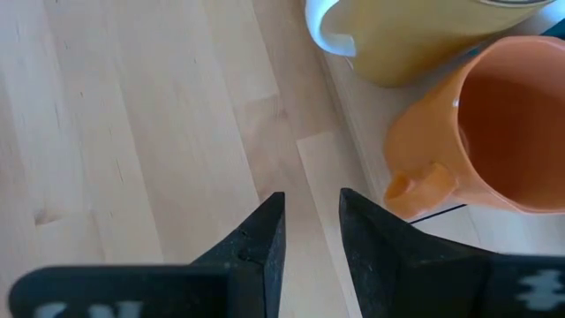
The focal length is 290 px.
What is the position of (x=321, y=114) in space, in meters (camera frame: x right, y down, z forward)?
(0.037, -0.043, 0.272)

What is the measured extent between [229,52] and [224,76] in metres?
0.025

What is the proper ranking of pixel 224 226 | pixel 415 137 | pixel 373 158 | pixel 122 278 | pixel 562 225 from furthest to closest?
pixel 562 225 > pixel 224 226 > pixel 373 158 > pixel 415 137 > pixel 122 278

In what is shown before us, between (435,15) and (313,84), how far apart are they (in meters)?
0.143

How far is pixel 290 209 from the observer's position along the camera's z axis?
0.847 ft

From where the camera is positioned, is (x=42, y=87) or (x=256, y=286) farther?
(x=42, y=87)

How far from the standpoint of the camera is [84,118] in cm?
25.3

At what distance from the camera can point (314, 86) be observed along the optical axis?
0.275 meters

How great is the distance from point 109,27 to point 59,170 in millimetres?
138

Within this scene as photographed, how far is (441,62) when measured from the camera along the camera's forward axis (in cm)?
18.7

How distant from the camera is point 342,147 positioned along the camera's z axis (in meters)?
0.269

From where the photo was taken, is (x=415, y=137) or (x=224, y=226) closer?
(x=415, y=137)

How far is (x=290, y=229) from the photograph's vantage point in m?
0.256

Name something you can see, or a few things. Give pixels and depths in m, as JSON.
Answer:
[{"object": "orange mug", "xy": [511, 124], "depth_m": 0.180}]

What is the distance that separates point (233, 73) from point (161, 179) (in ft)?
0.385

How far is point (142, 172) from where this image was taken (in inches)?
9.91

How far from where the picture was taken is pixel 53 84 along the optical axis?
0.255 meters

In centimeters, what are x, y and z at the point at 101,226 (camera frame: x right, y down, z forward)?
(-15.5, 5.7, 24.3)
